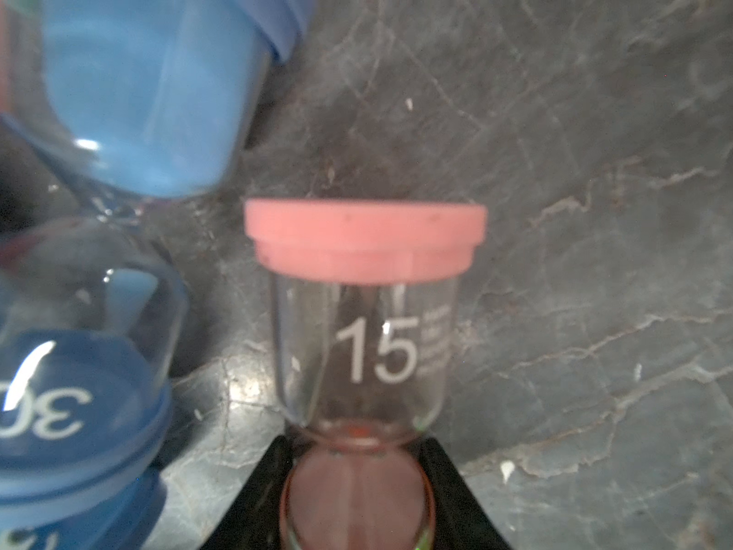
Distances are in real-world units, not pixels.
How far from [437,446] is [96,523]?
0.277 feet

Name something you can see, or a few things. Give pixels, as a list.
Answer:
- blue hourglass (56, 333)
- pink-capped hourglass (365, 333)

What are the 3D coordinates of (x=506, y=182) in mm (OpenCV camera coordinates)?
(36, -22, 81)

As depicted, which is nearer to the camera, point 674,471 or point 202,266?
point 202,266

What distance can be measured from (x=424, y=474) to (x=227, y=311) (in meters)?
0.07

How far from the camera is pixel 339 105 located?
0.07 meters

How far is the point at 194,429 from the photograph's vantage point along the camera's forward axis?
9.6cm

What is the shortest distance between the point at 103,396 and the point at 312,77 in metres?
0.08

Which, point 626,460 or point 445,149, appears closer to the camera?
point 445,149

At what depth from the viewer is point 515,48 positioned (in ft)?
0.24

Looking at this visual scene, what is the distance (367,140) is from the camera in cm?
7.7

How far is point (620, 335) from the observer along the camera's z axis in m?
0.09

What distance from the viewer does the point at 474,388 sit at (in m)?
0.09

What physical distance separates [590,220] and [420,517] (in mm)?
82

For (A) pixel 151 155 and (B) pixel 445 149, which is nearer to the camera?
(A) pixel 151 155

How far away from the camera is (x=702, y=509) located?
108 mm

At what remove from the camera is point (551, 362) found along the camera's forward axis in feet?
0.30

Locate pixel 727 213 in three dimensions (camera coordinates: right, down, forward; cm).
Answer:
(9.7, -1.5, 8.4)
